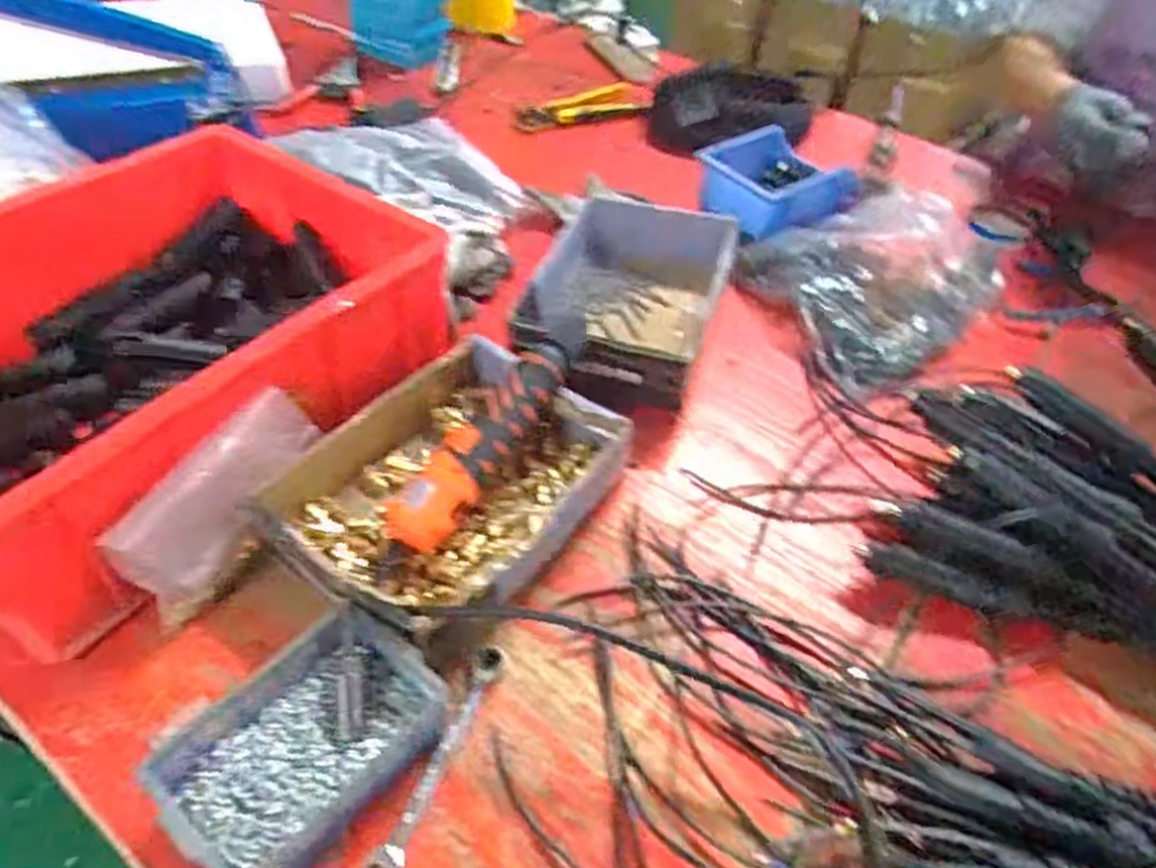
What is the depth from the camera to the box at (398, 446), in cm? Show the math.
Edges: (512, 353), (320, 577)
True span across the view ≈ 22.4 cm
Span in pixels = √((512 - 320)² + (577 - 353)²) = 295 px
Focal length ≈ 770 px
Distance from the camera = focal length × true span / span in pixels = 770 × 22.4 / 295 = 58.5 cm
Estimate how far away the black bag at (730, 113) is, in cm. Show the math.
Edges: (646, 118), (811, 102)
True span across the view ≈ 24.0 cm
Span in pixels = √((811 - 646)² + (118 - 102)²) = 166 px
Distance from the camera = focal length × true span / span in pixels = 770 × 24.0 / 166 = 111.3 cm
